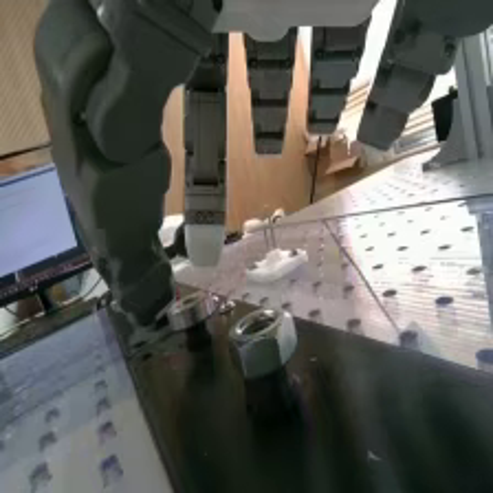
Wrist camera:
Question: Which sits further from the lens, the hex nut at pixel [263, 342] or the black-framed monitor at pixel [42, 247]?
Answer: The black-framed monitor.

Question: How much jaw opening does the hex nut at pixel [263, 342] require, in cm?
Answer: ~1.8cm.

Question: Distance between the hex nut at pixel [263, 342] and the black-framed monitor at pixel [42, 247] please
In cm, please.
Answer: ~100.4cm.

